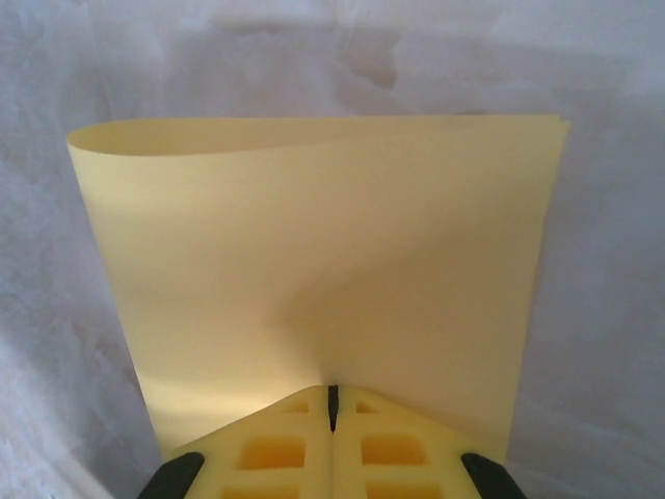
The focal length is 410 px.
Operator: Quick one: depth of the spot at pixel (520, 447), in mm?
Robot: It's 76 mm away.
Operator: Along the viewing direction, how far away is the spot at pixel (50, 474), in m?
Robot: Approximately 0.19 m.
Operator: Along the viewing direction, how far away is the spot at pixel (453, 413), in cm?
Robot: Estimated at 8 cm.
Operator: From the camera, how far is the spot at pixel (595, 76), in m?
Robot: Looks like 0.06 m.
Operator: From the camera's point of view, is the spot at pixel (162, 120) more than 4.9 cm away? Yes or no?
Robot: yes
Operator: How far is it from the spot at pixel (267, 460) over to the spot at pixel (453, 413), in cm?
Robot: Estimated: 4 cm.
